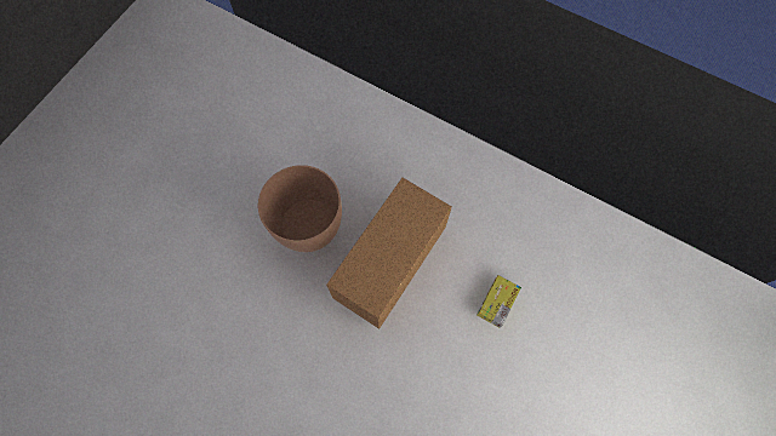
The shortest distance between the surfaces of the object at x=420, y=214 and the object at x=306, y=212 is 0.050 metres.
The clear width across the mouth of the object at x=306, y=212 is 0.139 metres.
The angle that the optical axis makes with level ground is 70 deg.
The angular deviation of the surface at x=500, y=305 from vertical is 90 deg.
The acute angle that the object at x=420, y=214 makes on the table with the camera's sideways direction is 57 deg.
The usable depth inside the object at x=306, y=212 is 0.117 metres.
